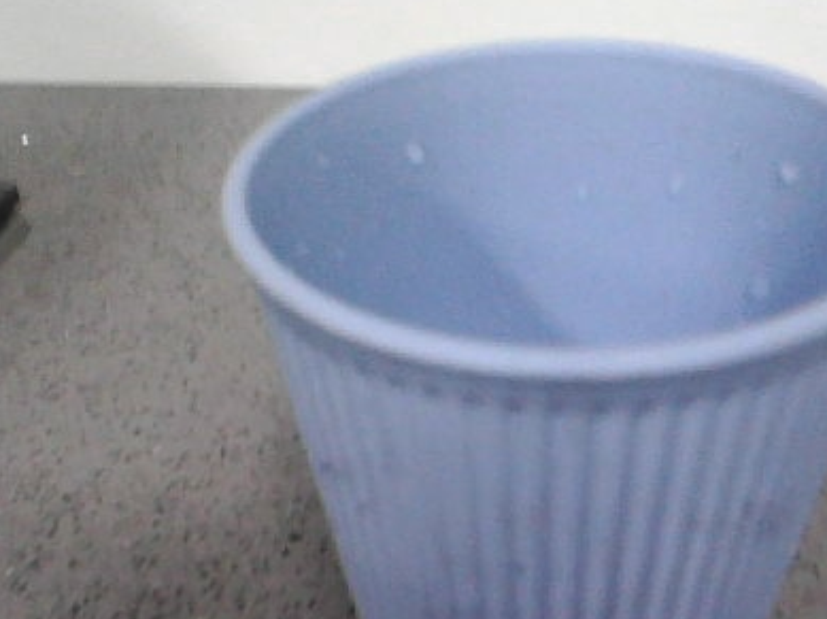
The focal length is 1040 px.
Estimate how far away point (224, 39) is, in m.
0.419
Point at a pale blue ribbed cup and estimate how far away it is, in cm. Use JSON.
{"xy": [579, 279], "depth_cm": 16.1}
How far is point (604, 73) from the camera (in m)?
0.153
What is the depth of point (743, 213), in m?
0.149
